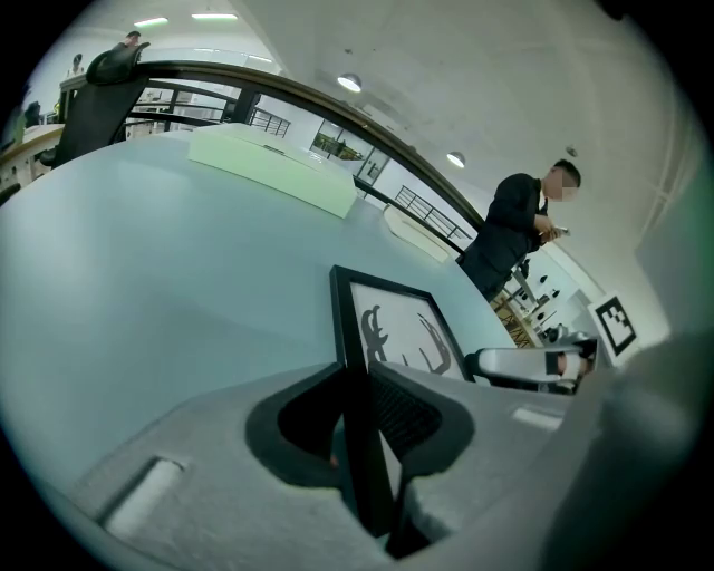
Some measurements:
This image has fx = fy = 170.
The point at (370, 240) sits 0.31 m from the camera.
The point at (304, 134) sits 4.02 m from the camera.
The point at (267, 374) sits 0.08 m from the camera.
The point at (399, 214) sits 0.46 m from the camera.
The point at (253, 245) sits 0.14 m from the camera.
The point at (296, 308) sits 0.12 m from the camera.
